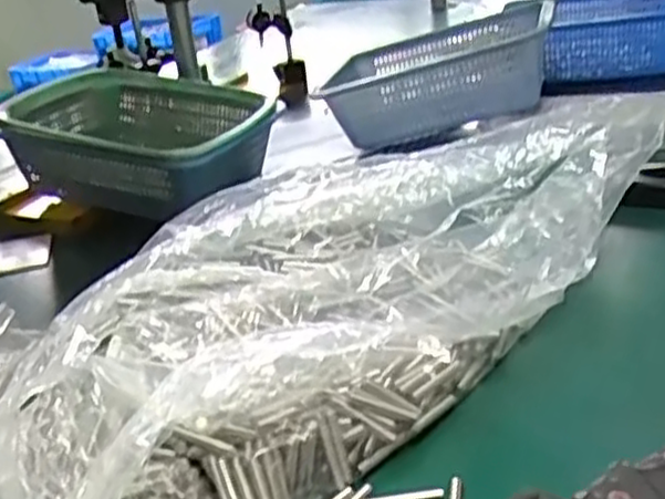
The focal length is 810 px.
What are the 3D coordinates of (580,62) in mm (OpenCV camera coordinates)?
(374, -282, 1236)

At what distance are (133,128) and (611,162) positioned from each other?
0.68 meters

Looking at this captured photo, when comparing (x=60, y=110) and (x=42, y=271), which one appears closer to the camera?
(x=42, y=271)

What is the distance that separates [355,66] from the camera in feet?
4.04

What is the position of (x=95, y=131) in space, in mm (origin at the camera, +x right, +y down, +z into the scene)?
(-338, -169, 1153)

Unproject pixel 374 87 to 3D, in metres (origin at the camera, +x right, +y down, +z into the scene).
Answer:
(0.054, -0.207, 1.040)

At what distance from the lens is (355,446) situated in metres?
0.49

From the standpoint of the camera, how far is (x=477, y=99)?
102.3 cm

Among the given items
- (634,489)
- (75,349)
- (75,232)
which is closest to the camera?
(634,489)

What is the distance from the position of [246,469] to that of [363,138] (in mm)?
692

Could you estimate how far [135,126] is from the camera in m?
1.14

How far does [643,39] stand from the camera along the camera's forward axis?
3.945 ft

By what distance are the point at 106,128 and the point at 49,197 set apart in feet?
0.62

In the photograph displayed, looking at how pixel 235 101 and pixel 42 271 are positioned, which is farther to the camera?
pixel 235 101

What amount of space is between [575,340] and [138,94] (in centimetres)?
72.0

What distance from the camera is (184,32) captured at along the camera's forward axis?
112.7cm

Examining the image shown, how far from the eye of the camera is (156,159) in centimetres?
86.0

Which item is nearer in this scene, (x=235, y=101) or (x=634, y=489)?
(x=634, y=489)

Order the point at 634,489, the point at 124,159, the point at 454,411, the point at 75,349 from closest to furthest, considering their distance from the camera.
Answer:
the point at 634,489
the point at 75,349
the point at 454,411
the point at 124,159

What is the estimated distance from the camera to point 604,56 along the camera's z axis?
1226 mm

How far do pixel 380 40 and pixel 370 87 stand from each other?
1.21 meters

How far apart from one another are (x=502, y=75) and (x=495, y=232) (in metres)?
0.42

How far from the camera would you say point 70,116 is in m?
1.08
